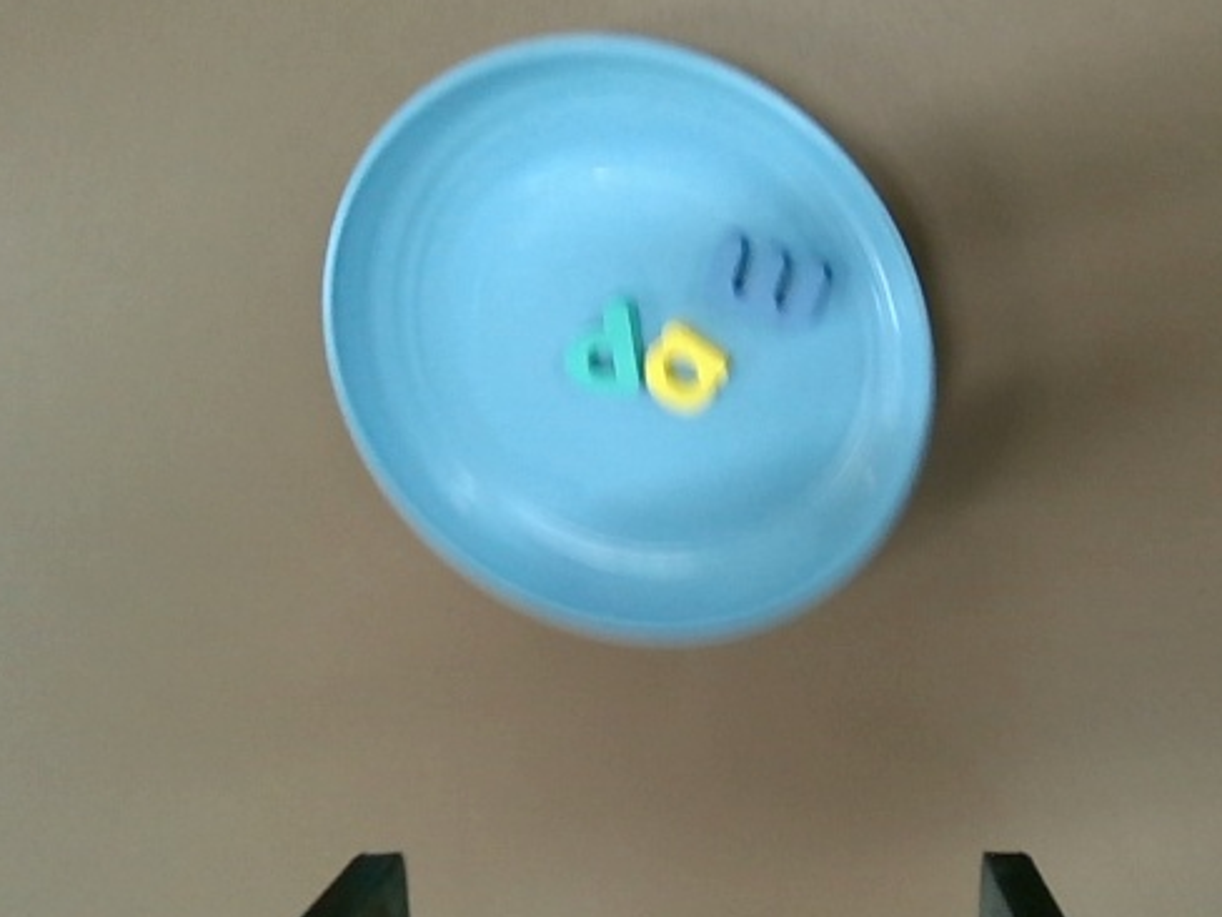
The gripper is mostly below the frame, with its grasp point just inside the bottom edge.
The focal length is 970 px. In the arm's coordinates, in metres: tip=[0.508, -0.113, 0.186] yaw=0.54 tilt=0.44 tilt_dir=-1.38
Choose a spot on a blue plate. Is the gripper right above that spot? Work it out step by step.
Blue plate: pixel (569, 196)
Spot straight below the gripper: (814, 428)
Error right in the picture ≈ -0.078 m
Error up in the picture ≈ 0.074 m
Picture right, in the arm's axes = (cos(yaw), sin(yaw)) = (cos(0.54), sin(0.54)) = (0.858, 0.514)
Picture up, in the arm's axes = (-sin(yaw), cos(yaw)) = (-0.514, 0.858)
Move = error right × picture right + error up × picture up = -0.078 × (0.858, 0.514) + 0.074 × (-0.514, 0.858) = (-0.105, 0.023) m
New position = tip + move = (0.508, -0.113) + (-0.105, 0.023) = (0.403, -0.090) m
Distance to move = √((-0.105)² + 0.023²) = 0.107 m
Lined up (within 0.02 m)? 0.107 ≥ 0.02, so no
